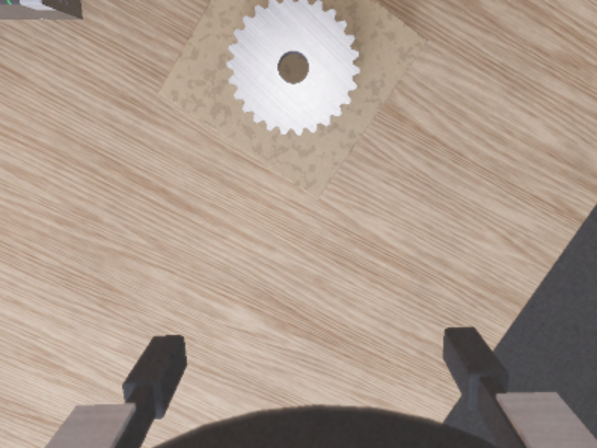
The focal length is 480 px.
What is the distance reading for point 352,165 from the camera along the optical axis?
0.951 ft

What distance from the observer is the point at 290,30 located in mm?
192

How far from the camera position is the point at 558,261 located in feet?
3.730

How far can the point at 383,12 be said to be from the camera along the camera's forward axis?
20.4 centimetres

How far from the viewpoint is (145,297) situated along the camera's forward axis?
1.025 feet

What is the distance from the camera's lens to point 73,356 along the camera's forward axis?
323mm

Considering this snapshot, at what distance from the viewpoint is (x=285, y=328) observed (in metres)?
0.316

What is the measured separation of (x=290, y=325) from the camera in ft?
1.036

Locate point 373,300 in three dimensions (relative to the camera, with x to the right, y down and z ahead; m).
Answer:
(0.049, 0.051, 0.311)

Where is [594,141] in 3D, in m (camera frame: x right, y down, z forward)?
(0.177, -0.049, 0.285)
